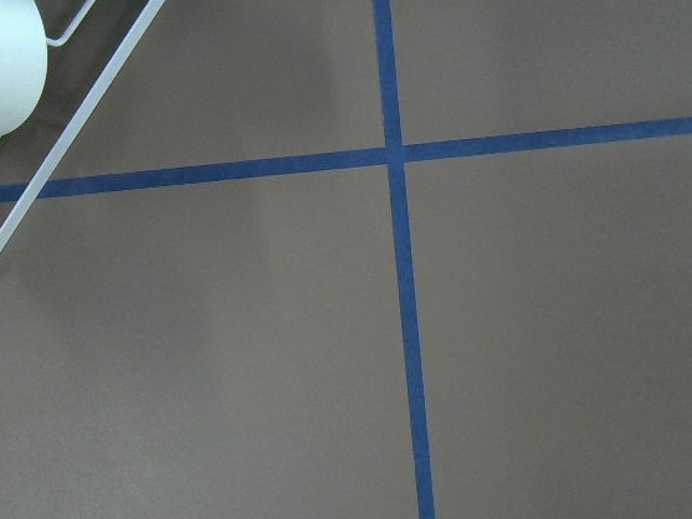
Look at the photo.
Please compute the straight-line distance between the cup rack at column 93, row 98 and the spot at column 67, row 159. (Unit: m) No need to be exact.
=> Roughly 0.04 metres.
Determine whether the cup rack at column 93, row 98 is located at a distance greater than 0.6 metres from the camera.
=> no
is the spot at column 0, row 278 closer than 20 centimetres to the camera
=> no
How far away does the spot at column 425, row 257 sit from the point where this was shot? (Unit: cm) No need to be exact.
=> About 34 centimetres from the camera.
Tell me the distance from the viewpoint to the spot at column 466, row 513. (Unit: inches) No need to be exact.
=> It's about 14 inches away.
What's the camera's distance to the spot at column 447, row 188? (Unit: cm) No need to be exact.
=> Roughly 34 centimetres from the viewpoint.
